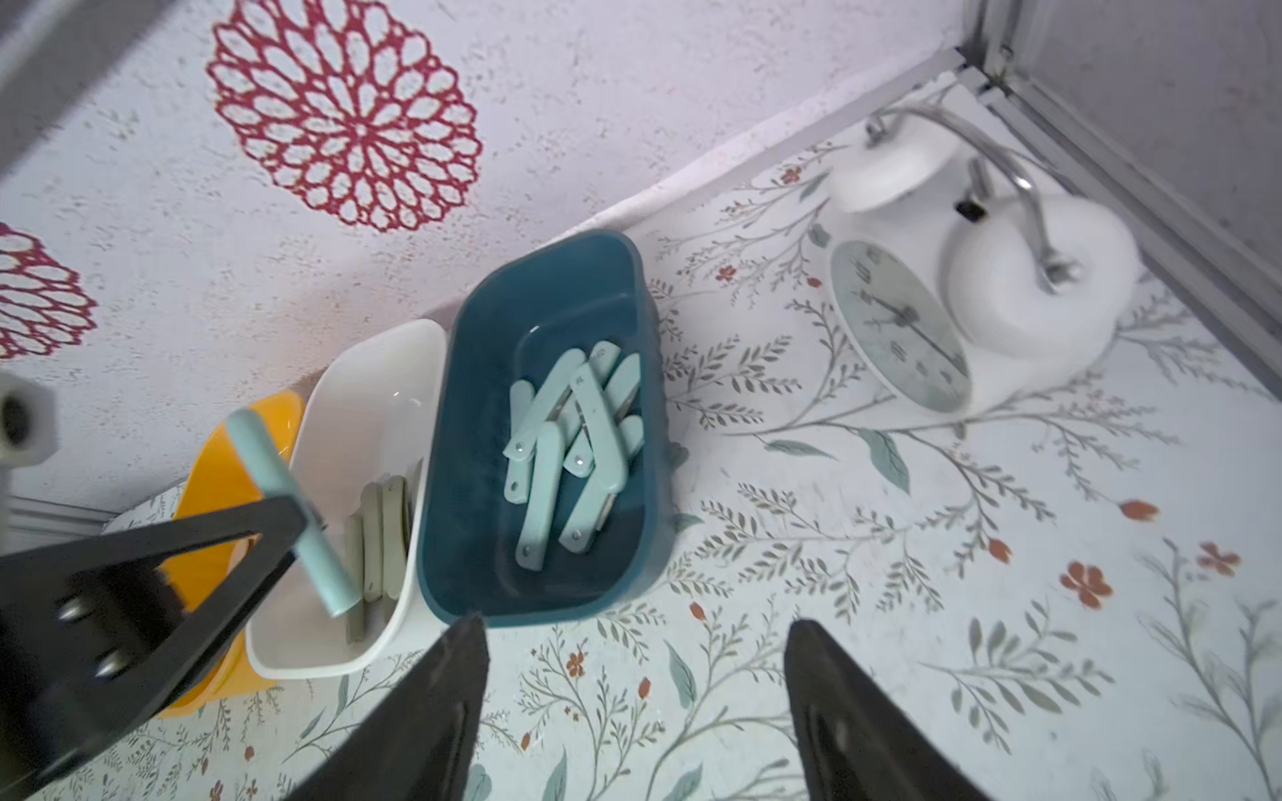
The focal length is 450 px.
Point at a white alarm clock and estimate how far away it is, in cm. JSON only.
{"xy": [981, 282], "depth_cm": 14.7}
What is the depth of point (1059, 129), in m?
0.304
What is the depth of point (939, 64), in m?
0.362
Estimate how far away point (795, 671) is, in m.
0.091
